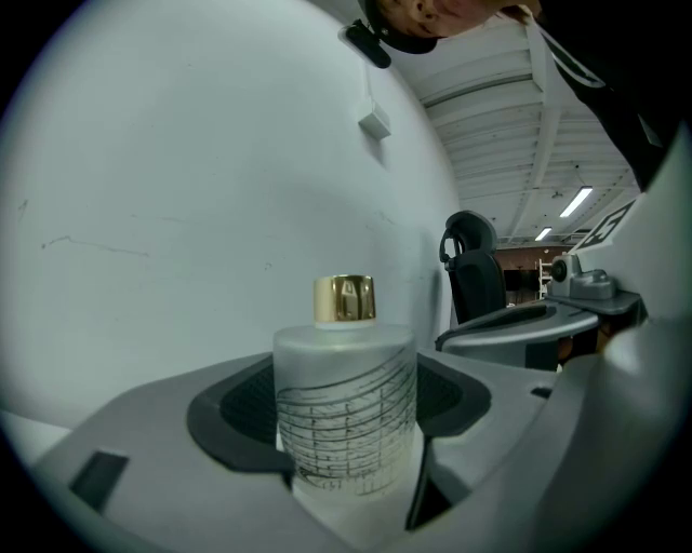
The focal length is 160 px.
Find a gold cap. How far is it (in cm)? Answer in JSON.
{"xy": [344, 298], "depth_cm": 6.8}
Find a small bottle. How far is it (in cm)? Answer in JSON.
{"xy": [347, 406], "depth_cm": 5.2}
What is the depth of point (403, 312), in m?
0.431
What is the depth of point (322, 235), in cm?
23.3
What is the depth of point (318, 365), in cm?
5.5
